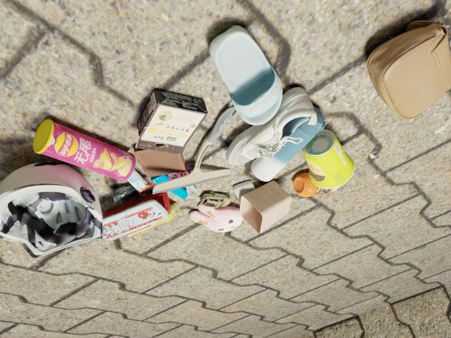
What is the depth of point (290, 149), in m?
1.032
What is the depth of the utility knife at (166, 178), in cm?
117.7
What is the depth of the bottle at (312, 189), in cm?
125.8
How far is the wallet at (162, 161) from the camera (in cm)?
105.6
